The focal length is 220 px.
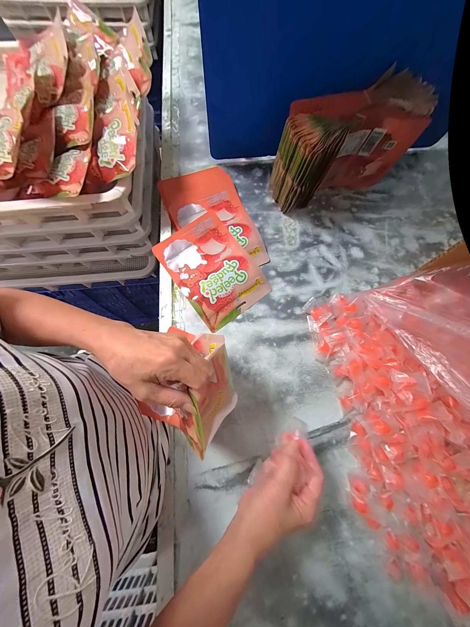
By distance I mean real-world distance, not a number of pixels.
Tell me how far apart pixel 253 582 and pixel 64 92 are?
932 millimetres

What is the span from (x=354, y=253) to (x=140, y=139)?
1.823 feet

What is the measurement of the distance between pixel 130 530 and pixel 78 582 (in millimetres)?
86

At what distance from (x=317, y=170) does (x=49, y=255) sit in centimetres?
67.4

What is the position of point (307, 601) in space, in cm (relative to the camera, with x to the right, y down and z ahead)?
(10.5, 41.6, 31.2)

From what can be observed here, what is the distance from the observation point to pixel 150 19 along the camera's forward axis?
0.961 metres

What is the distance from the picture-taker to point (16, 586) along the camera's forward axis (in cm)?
14.4

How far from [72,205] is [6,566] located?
0.470m

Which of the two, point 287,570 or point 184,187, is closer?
point 287,570

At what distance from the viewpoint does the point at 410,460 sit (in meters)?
0.341

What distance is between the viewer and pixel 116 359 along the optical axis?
0.731 feet

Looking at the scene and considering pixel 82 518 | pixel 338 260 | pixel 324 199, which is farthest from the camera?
pixel 324 199

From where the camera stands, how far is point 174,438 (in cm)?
36.5

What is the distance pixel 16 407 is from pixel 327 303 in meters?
0.452

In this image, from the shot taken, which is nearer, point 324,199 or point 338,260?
point 338,260

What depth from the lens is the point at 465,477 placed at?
33.5cm

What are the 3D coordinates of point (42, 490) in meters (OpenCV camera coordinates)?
(-0.157, 0.144, 0.176)

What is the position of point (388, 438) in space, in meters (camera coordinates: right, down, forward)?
(0.248, 0.202, 0.349)

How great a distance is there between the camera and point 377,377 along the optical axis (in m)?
0.356

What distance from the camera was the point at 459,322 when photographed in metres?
0.325

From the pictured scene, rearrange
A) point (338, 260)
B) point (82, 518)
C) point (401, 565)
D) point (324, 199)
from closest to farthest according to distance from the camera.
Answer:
point (82, 518)
point (401, 565)
point (338, 260)
point (324, 199)

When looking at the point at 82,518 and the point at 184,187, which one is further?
the point at 184,187

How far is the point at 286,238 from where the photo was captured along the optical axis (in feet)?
1.610
